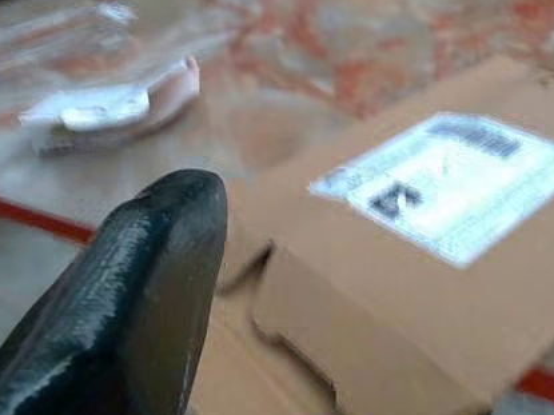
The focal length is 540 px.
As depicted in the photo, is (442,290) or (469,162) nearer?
(442,290)

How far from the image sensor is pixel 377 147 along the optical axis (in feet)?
0.876

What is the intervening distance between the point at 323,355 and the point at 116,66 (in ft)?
1.142

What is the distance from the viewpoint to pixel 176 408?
0.076 m

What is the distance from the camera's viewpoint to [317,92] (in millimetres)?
349

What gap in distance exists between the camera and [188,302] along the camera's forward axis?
81mm

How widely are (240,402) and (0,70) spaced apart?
0.425 metres

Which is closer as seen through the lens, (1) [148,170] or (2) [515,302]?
(2) [515,302]

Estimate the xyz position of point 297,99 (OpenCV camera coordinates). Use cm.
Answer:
(1.3, -6.9, 34.6)

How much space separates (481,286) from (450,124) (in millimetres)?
112

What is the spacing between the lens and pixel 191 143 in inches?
12.63

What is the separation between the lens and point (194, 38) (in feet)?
1.563

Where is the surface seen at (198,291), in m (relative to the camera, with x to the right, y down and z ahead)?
(-0.012, 0.013, 0.086)

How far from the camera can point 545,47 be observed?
35.2cm

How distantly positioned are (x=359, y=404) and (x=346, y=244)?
72 millimetres

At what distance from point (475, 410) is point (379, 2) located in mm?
416

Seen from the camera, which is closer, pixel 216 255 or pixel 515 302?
pixel 216 255

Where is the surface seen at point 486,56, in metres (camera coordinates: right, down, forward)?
(0.141, -0.102, 0.353)

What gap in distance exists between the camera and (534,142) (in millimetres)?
248

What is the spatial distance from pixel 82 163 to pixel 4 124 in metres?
0.101

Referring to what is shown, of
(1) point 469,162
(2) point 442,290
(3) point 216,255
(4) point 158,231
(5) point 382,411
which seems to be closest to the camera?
(4) point 158,231

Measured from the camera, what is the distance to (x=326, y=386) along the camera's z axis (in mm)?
169

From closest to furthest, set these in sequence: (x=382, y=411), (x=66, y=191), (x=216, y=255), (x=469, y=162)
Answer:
(x=216, y=255) → (x=382, y=411) → (x=469, y=162) → (x=66, y=191)
